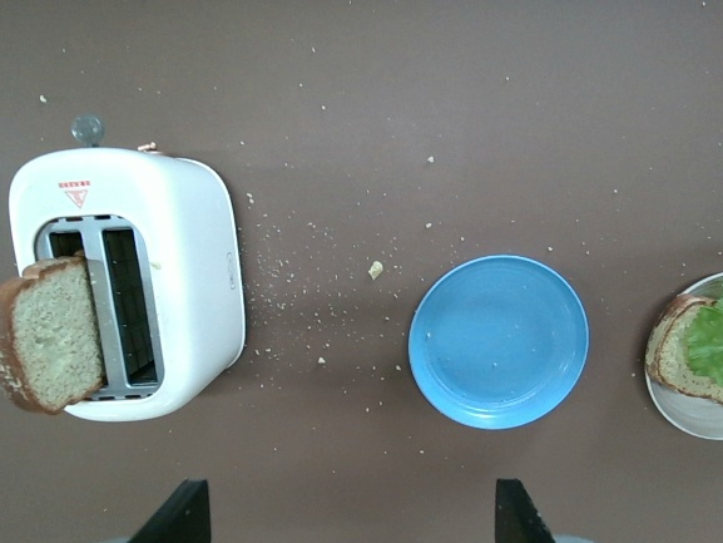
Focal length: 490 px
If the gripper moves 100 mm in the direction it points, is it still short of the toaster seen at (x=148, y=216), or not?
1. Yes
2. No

1. Yes

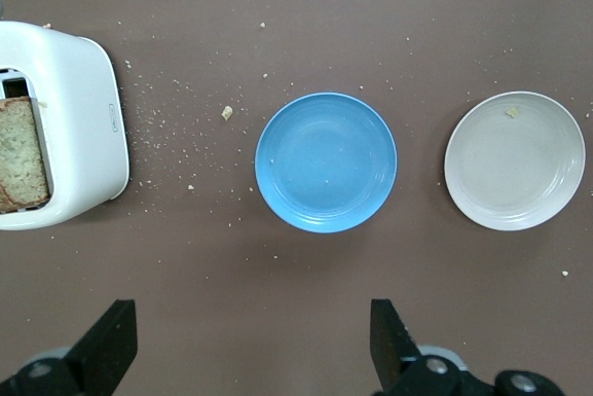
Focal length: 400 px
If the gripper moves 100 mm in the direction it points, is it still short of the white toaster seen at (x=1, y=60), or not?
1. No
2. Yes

2. Yes

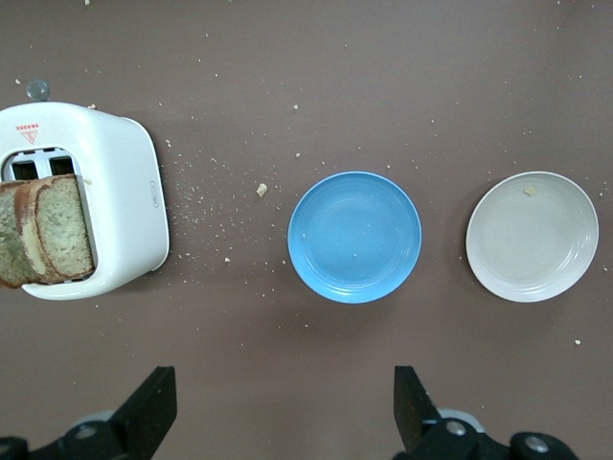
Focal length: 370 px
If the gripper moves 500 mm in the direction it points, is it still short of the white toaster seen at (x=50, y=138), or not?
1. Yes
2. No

2. No

